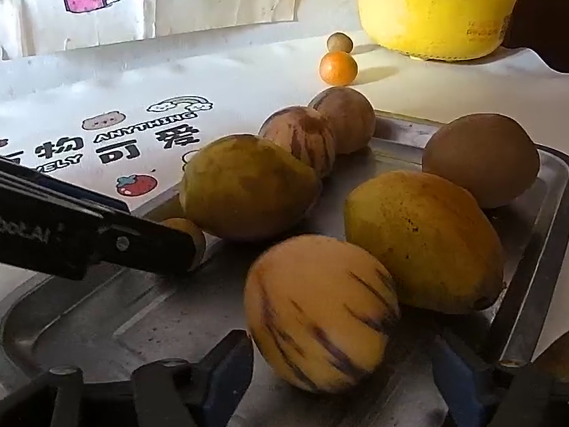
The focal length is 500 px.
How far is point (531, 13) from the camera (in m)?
0.591
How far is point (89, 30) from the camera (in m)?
0.437
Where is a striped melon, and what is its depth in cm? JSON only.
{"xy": [320, 299], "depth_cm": 13.4}
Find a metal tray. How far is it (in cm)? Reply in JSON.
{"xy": [120, 320], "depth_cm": 19.9}
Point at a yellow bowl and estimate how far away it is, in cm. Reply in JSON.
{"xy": [409, 12], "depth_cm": 46.6}
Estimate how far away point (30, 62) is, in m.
0.422
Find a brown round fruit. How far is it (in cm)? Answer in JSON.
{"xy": [487, 154], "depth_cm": 24.7}
